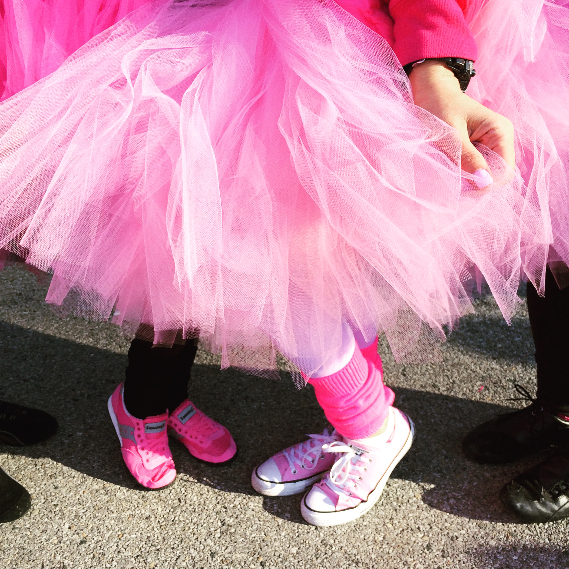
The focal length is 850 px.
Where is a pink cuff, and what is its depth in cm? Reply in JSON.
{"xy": [354, 397], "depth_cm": 104.9}
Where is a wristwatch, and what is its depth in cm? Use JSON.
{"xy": [453, 66], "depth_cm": 87.7}
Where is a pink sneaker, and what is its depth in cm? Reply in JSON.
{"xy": [357, 474], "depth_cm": 110.3}
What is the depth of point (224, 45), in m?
0.904
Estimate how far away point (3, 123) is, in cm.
88.3
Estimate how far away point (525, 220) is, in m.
0.922
